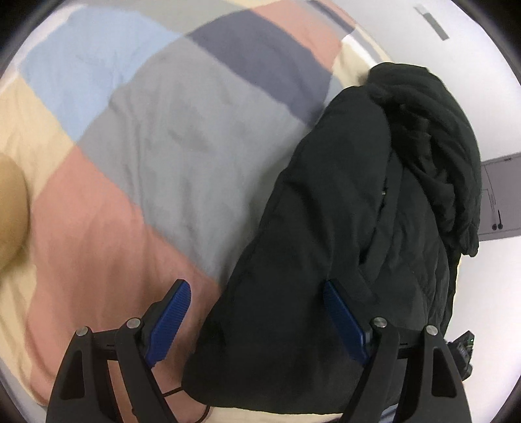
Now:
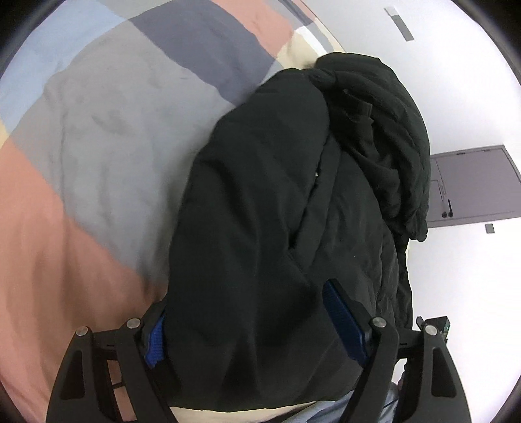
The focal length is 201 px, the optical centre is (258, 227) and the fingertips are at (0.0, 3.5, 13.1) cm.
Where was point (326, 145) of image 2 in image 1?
[389, 162]
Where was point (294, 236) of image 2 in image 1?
[365, 253]
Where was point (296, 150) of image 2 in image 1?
[369, 171]
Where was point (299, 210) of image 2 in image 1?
[370, 228]
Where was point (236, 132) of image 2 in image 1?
[316, 155]
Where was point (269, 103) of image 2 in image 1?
[341, 127]
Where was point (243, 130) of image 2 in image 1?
[321, 153]
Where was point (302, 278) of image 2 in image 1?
[369, 292]
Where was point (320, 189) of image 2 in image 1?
[387, 207]
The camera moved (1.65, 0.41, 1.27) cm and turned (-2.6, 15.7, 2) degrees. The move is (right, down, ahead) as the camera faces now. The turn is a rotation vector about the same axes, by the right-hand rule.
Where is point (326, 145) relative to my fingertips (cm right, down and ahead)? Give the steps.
In image 1: (389, 162)
Lens distortion: too large to triangulate
Depth ~ 19.5 cm
Right of the camera ~ 7.3 cm
Down from the camera ~ -8.9 cm
From the fingertips = (right, down, depth) - fingertips = (7.3, -8.9, 19.5) - (0.0, 3.5, 13.1) = (7.3, -12.4, 6.4) cm
Is that point where the fingertips would close? no
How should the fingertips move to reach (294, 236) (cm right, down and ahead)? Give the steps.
In image 1: (365, 253)
Lens distortion: too large to triangulate
Depth ~ 13.7 cm
Right of the camera = (x - centre x) * depth / focal length = (294 - 258) * 13.7 / 201 = 2.5 cm
Down from the camera = (y - centre y) * depth / focal length = (236 - 227) * 13.7 / 201 = 0.6 cm
From the fingertips = (right, down, depth) - fingertips = (2.5, 0.6, 13.7) - (0.0, 3.5, 13.1) = (2.5, -2.9, 0.6) cm
Is that point where the fingertips would close? no
